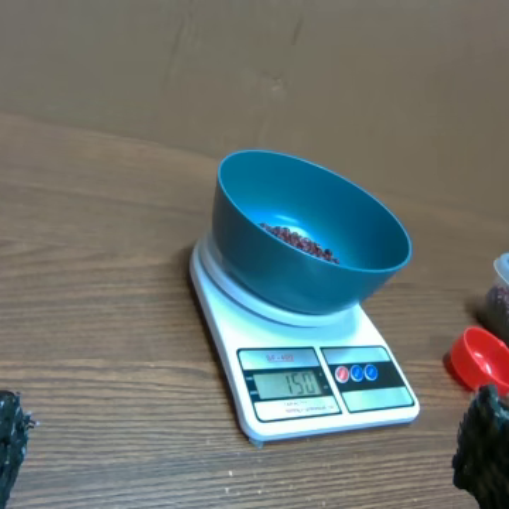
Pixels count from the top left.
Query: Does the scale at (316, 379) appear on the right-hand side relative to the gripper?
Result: Yes
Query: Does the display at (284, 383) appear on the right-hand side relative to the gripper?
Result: Yes
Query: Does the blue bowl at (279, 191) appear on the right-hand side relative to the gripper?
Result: Yes
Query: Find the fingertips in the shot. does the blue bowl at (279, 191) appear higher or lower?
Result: Higher
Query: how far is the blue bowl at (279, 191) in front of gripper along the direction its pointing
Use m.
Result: 0.353 metres
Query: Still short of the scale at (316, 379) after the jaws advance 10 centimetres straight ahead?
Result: Yes
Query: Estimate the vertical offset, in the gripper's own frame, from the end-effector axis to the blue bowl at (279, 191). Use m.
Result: 0.066 metres down
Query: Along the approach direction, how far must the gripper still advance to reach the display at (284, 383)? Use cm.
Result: 17.7 centimetres
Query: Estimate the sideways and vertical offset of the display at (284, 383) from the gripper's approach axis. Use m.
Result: 0.024 metres right, 0.148 metres down
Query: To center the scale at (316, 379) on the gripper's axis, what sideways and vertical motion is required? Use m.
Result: 0.047 metres right, 0.155 metres down
